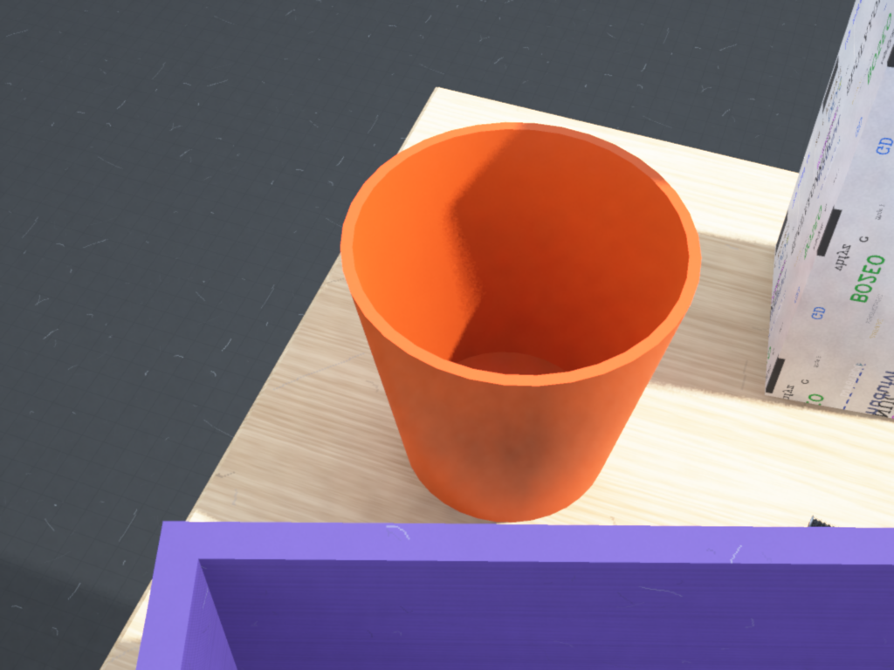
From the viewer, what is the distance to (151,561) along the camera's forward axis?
3.327ft

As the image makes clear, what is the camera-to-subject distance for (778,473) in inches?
13.72

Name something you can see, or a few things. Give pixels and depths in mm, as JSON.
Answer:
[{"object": "cup", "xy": [517, 298], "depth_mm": 357}]

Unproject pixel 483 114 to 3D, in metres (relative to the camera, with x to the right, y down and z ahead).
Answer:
(0.014, -0.086, 0.451)

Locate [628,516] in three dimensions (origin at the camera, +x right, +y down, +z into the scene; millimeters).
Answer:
(53, 54, 339)

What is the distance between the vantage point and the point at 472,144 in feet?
1.04

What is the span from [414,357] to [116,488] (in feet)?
2.81

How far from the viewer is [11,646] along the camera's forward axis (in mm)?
964

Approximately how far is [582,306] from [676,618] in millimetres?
110

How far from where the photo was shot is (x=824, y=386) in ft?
1.17

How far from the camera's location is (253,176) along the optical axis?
1319 mm

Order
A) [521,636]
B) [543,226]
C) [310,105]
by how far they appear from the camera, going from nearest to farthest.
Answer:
[521,636] < [543,226] < [310,105]

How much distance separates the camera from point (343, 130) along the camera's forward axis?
1.37 m

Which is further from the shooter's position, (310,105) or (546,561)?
(310,105)

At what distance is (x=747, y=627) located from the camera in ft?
0.89

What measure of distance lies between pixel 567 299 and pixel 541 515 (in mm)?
66

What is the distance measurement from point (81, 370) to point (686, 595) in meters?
0.98

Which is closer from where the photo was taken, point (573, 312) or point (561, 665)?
point (561, 665)
